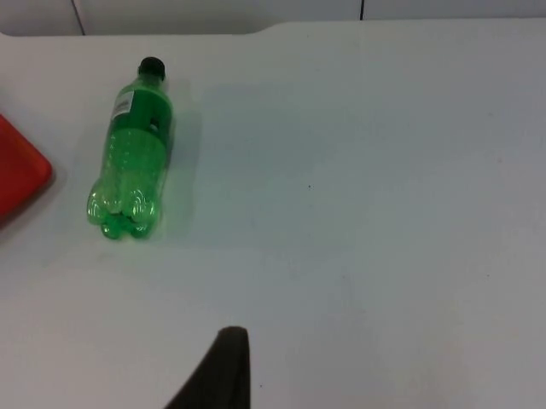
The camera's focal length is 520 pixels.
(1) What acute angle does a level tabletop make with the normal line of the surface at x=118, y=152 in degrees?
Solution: 65 degrees
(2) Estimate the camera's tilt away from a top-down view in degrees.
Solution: 40 degrees
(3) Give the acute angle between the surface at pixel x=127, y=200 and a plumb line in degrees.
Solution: 74 degrees
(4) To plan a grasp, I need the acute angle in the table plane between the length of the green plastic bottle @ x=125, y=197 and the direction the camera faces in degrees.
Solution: 5 degrees
